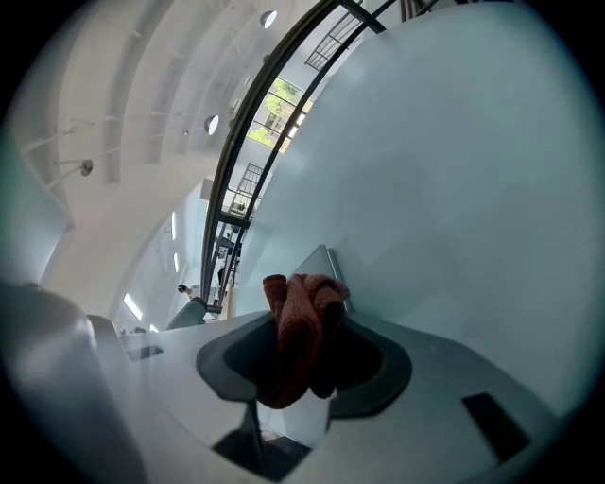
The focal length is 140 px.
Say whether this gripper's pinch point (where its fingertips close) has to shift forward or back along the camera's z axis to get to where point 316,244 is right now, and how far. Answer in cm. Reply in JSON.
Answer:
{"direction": "forward", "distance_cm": 7.9}

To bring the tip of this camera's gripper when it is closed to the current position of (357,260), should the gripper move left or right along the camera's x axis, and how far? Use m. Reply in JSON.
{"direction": "right", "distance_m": 0.056}

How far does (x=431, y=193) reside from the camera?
79 mm

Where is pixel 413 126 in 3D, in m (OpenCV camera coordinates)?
(0.106, -0.110, 0.095)

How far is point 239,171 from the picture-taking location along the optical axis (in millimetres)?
5330

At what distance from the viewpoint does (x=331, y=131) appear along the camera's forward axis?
9.53 inches

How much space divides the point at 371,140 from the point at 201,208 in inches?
227.18

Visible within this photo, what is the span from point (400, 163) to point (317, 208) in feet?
0.41

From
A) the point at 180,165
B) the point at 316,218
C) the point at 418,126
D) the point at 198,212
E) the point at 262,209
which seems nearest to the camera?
the point at 418,126

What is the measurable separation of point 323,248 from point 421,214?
0.10 meters

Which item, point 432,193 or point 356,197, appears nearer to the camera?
point 432,193

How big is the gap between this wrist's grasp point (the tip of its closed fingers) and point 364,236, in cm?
8.5

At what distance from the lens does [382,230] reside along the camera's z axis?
110 mm

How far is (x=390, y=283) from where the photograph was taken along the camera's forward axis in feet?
0.30

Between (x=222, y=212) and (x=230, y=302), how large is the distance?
0.71m

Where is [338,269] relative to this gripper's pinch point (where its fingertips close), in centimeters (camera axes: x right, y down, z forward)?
(4.2, -2.2, 3.2)

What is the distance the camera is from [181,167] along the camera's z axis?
302.5 cm

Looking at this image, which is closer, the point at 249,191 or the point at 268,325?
the point at 268,325

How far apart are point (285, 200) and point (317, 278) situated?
0.29 metres

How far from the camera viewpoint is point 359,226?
13.2cm

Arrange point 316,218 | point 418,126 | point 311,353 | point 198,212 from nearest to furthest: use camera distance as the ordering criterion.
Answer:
1. point 311,353
2. point 418,126
3. point 316,218
4. point 198,212

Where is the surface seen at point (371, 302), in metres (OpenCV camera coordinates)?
(0.052, 0.049, 0.100)

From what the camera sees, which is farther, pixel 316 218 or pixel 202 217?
pixel 202 217

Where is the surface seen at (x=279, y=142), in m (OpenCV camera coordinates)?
(-0.127, -0.495, 0.641)

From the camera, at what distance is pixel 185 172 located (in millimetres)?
3133

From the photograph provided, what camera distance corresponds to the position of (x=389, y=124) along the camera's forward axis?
0.399 ft

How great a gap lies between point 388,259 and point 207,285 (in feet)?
5.13
